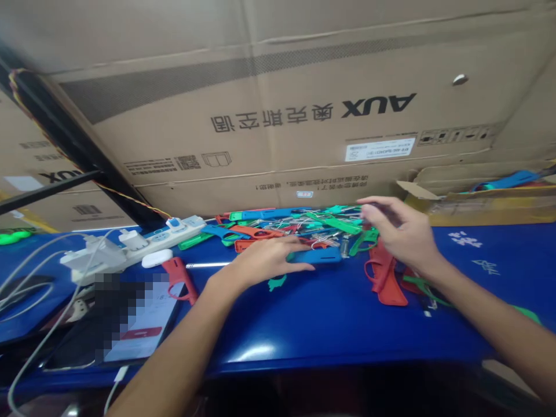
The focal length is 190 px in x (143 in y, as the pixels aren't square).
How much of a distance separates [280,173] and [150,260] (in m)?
0.389

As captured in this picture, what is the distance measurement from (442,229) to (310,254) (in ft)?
1.108

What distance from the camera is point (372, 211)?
24.4 cm

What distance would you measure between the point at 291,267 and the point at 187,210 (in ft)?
1.301

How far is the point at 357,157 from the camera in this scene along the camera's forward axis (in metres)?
0.421

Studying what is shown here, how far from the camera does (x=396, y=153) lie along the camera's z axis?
417 mm

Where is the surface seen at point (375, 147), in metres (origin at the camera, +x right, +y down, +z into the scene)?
(0.213, -0.177, 0.405)

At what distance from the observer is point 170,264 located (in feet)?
1.255

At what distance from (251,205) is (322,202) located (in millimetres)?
203

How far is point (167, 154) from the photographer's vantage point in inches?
16.15

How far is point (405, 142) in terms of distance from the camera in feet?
1.313

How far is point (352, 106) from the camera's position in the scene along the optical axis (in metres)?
0.346

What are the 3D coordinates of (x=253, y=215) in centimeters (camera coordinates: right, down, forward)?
(-6.5, 2.3, 49.0)

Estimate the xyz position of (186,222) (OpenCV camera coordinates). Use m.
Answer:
(-0.247, 0.051, 0.503)

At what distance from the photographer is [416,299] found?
0.918ft

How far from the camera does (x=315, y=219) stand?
1.546 ft

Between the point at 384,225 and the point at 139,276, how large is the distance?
19.62 inches

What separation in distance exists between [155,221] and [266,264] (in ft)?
1.439
